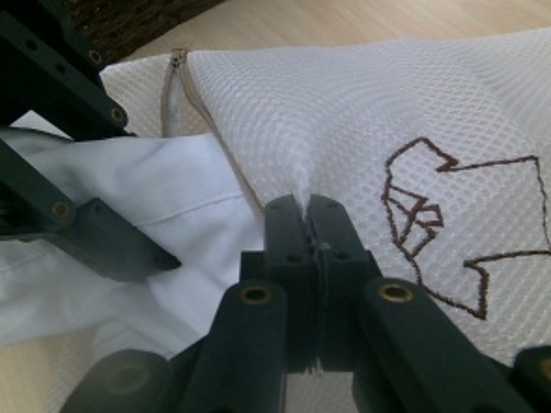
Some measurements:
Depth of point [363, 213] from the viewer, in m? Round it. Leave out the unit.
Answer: 0.17
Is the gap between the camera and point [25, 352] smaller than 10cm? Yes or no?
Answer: no
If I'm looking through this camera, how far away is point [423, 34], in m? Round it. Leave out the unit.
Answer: 0.29
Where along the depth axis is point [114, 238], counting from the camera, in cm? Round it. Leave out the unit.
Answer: 12
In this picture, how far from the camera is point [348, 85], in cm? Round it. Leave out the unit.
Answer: 20
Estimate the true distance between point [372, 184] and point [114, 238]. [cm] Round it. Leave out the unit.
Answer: 11
